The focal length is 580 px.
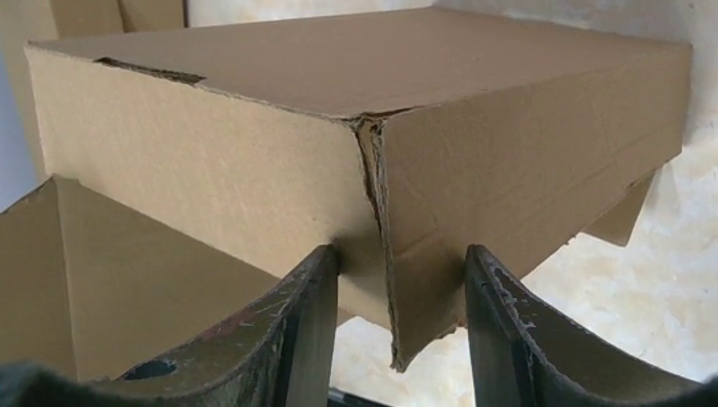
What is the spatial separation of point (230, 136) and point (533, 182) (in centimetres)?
9.1

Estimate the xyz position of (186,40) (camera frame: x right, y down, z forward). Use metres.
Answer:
(-0.066, -0.064, 0.228)

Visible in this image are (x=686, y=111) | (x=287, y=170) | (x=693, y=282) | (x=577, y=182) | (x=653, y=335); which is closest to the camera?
(x=287, y=170)

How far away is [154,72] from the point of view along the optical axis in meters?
0.178

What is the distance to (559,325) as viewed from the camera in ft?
0.294

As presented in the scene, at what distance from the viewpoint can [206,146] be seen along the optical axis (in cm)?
16.5

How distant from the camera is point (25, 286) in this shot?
26.3cm

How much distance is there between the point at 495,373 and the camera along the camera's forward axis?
91mm

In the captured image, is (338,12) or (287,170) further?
(338,12)

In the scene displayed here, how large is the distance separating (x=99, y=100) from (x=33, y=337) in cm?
12.9

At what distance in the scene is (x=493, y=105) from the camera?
15.0cm

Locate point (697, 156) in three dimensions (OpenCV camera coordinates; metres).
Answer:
(0.191, -0.026, 0.306)

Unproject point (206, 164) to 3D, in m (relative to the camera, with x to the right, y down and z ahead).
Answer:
(-0.043, -0.011, 0.170)

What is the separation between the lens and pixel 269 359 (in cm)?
8.1

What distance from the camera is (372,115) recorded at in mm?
124

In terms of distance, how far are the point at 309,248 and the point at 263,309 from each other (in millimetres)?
52

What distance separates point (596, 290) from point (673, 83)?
162mm

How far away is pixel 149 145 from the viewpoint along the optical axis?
19.0 cm

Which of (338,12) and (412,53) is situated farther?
(338,12)

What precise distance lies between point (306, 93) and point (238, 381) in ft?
0.301

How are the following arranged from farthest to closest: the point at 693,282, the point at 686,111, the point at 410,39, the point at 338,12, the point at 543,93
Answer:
the point at 338,12
the point at 693,282
the point at 686,111
the point at 410,39
the point at 543,93

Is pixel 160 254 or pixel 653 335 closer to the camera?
pixel 160 254

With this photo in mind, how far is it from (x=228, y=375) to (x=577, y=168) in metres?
0.162
